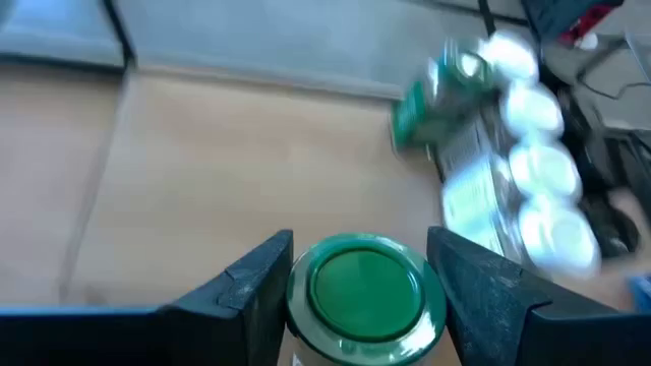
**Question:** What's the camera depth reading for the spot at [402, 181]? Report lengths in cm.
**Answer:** 31.5 centimeters.

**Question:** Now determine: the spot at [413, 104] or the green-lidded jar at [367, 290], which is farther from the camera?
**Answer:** The spot at [413, 104].

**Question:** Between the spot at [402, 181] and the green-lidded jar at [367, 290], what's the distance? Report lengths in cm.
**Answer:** 23.6 centimeters.

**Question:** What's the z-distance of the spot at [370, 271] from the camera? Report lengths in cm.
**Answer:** 9.3 centimeters.

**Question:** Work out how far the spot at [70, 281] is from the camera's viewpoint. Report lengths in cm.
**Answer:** 21.9 centimeters.

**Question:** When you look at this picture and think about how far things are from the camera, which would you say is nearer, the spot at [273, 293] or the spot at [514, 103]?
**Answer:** The spot at [273, 293].

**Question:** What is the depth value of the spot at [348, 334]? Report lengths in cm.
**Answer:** 8.0 centimeters.

